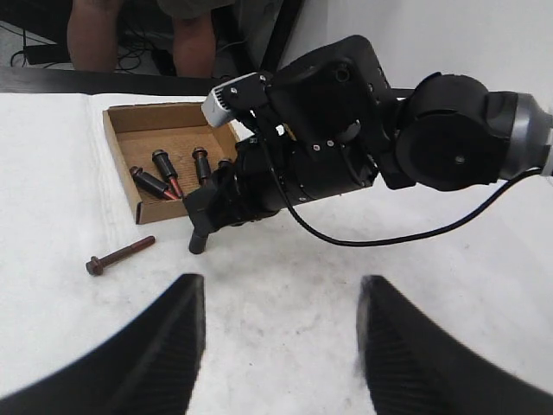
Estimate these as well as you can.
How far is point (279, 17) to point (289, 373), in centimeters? 148.1 centimeters.
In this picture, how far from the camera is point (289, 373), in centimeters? 42.5 centimeters.
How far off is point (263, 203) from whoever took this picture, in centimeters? 36.3 centimeters.
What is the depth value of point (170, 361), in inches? 3.4 inches.
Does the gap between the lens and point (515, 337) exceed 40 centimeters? Yes.
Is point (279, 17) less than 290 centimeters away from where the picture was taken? Yes.
